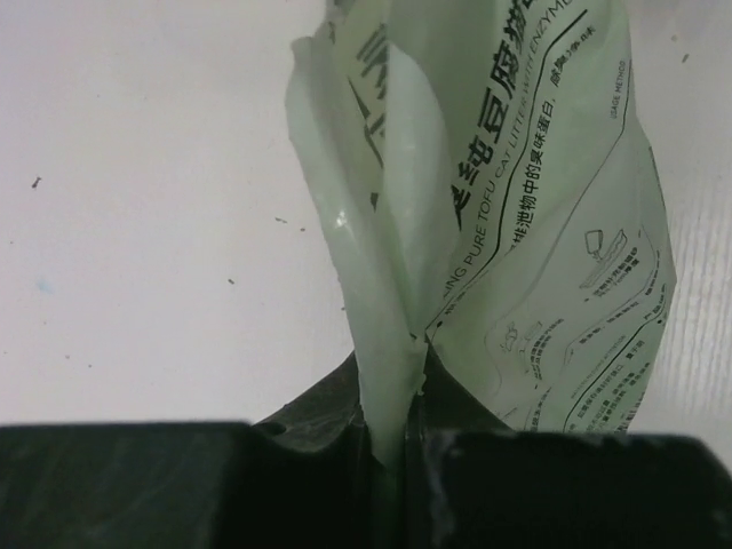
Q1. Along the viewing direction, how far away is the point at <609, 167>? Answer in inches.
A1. Approximately 6.1 inches.

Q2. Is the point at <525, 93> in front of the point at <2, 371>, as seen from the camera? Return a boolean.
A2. true

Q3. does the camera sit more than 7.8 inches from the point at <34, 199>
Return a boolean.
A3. true

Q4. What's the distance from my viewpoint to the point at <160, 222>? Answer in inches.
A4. Estimated at 15.5 inches.

